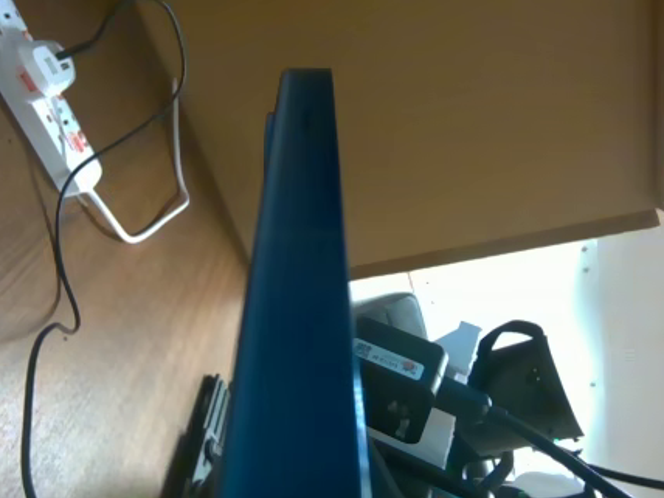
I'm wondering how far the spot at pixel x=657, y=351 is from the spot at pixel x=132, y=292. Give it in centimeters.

343.3

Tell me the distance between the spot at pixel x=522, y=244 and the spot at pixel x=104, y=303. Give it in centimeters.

76.9

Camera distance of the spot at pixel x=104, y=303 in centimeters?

55.9

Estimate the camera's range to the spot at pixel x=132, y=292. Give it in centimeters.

61.8

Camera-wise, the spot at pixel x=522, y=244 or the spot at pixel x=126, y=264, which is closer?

spot at pixel x=126, y=264

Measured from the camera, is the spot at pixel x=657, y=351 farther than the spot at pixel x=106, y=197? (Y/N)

Y

